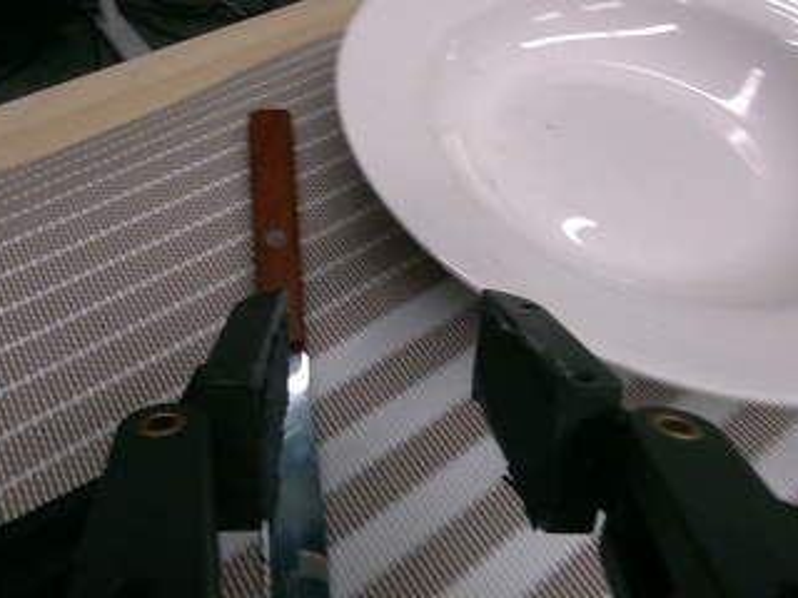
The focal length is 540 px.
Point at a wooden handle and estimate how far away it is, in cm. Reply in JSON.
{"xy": [275, 227], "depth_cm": 16.9}
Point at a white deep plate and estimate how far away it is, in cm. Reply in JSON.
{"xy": [609, 145], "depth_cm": 19.5}
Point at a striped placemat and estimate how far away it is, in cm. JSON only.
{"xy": [78, 255], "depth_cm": 17.2}
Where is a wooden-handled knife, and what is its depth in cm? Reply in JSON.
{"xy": [298, 566], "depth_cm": 12.6}
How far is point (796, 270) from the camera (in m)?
0.160
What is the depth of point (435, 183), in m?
0.152
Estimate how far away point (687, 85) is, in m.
0.208
